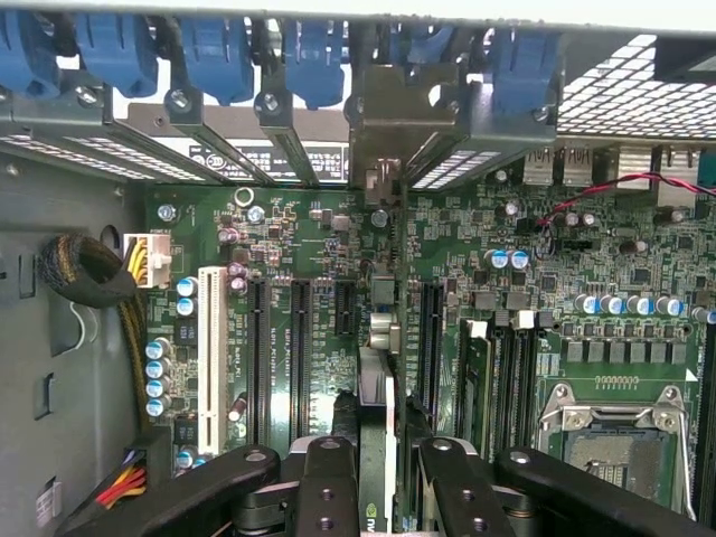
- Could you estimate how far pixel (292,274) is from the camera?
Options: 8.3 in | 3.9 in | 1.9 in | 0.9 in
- 8.3 in
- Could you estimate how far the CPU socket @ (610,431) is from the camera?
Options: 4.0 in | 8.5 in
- 8.5 in
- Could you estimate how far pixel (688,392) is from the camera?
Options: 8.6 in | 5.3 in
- 8.6 in
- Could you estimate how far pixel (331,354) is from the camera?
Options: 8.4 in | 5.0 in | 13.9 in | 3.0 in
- 8.4 in
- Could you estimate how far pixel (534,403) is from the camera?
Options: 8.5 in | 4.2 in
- 8.5 in
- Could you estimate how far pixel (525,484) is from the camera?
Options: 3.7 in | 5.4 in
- 3.7 in
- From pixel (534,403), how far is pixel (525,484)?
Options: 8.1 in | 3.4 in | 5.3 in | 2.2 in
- 5.3 in
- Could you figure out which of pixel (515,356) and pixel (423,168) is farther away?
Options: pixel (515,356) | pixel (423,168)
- pixel (515,356)
